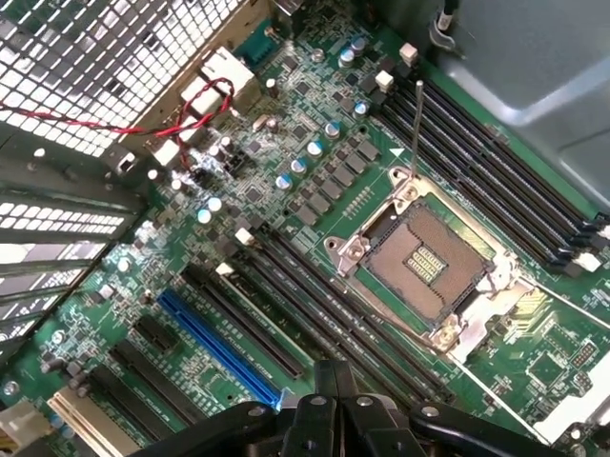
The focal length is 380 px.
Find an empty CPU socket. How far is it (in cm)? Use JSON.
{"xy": [429, 266], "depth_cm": 21.7}
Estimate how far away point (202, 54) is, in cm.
19.1
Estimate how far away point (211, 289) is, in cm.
21.1
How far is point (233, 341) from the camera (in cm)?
22.0
